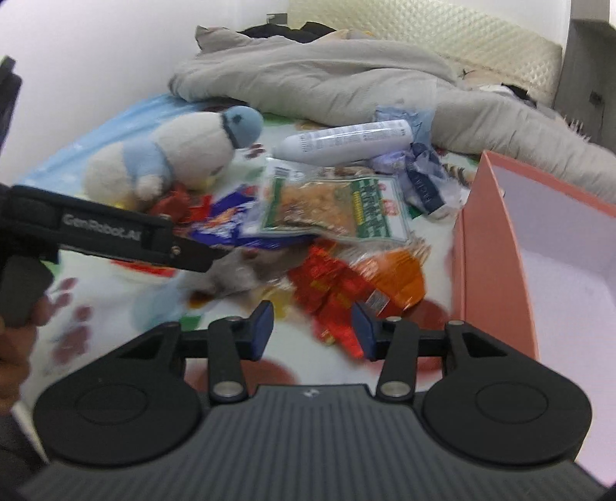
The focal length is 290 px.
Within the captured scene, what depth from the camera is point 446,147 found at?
554 mm

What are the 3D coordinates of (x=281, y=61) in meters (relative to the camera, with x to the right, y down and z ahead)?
(-0.072, -0.416, 0.575)

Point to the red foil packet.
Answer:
[330, 292]

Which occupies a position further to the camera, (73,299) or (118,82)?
(118,82)

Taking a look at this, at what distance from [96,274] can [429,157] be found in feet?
1.579

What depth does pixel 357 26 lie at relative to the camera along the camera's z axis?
4.567ft

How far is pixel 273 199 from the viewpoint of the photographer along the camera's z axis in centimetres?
29.7

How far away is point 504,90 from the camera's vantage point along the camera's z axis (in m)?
0.828

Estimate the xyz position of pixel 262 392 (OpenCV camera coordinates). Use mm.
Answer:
(-11, 34, 56)

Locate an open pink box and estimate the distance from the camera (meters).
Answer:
(496, 269), 0.172 meters

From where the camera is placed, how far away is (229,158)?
38.6 cm

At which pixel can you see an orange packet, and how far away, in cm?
(392, 273), 24.4 cm

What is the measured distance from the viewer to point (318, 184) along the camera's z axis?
1.052ft

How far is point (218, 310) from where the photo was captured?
0.247 m

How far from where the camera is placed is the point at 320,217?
28.1 cm

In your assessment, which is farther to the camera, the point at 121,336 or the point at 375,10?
the point at 375,10

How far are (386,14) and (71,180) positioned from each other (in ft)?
5.838

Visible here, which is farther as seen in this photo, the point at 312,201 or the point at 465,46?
the point at 465,46

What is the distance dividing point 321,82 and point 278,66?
4.22 inches

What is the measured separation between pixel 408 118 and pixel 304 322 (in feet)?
1.377
